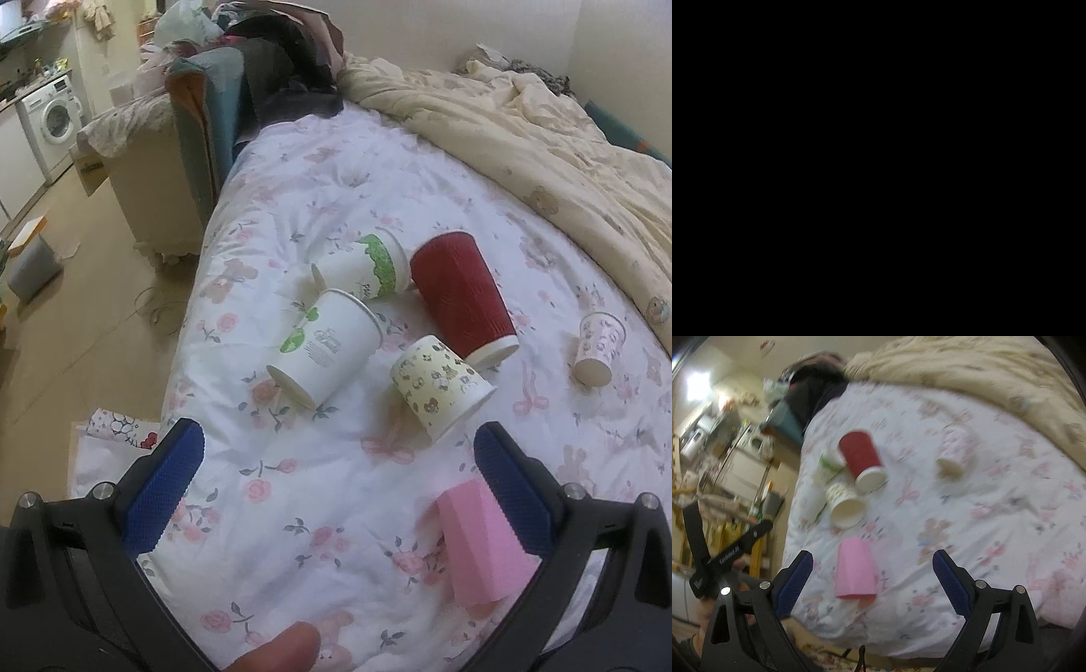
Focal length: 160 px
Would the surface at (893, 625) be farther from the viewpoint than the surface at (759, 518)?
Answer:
no
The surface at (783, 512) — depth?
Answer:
144.0 centimeters
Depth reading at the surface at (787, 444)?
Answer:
56.7 centimeters
